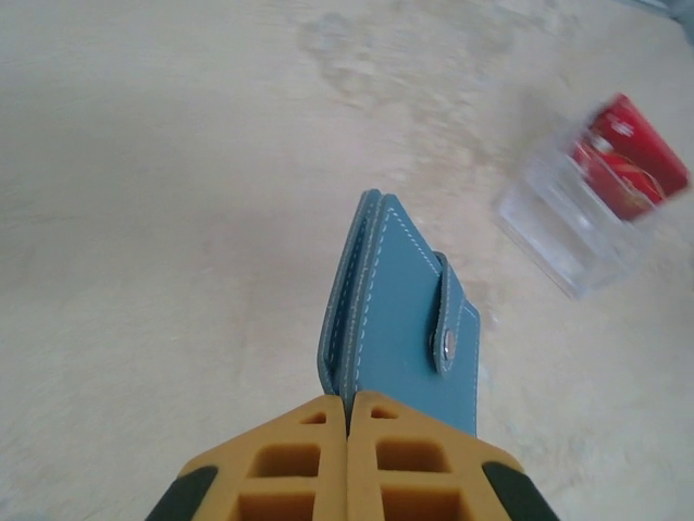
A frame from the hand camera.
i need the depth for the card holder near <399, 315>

12.2 cm

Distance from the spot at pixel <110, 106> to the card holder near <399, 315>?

20.5 cm

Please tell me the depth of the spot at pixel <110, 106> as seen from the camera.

22.8 cm

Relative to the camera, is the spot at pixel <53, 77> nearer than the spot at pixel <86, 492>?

no

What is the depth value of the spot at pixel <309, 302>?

25.3 cm

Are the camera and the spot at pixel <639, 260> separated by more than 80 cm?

no

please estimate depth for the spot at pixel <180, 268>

22.4 cm

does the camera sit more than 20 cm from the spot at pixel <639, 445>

yes

